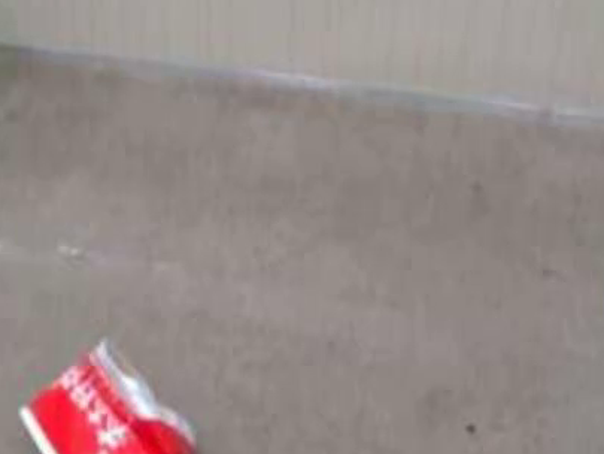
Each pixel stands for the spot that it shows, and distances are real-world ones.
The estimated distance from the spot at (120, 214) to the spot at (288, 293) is twenty-three centimetres.
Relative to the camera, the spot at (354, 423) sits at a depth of sixty-three centimetres.
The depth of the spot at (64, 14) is one hundred nineteen centimetres.
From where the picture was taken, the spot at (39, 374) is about sixty-four centimetres away.
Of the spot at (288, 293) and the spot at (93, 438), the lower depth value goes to the spot at (93, 438).
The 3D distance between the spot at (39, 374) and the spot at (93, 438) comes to eleven centimetres.
